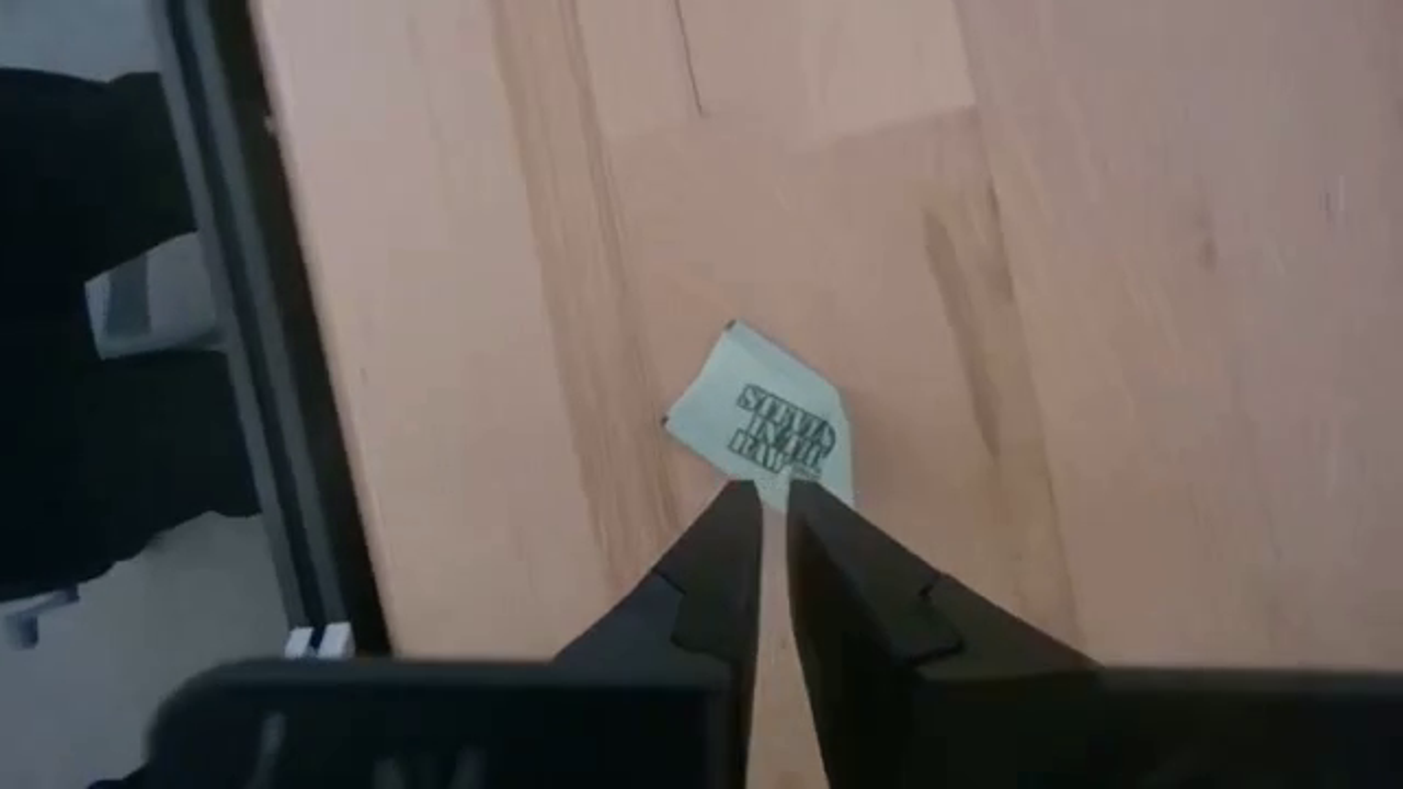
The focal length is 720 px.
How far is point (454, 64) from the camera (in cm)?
21.0
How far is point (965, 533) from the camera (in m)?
0.190
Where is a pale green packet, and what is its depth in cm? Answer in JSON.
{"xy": [757, 417], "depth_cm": 19.8}
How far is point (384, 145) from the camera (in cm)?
21.5
